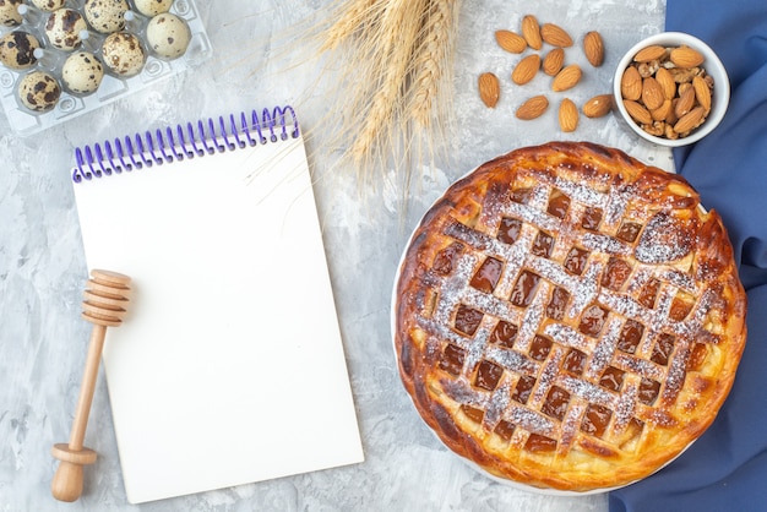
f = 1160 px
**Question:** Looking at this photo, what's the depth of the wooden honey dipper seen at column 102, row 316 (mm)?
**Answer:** 733 mm.

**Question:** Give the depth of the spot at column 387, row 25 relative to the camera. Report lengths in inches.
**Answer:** 28.1 in.

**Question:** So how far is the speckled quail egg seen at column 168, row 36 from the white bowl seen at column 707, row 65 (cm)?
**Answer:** 34.4 cm.

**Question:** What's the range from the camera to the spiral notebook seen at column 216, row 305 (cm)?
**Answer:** 75.9 cm.

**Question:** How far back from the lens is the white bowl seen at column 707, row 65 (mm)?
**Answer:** 735 mm.

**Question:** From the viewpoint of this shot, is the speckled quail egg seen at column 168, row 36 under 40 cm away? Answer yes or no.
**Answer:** No.

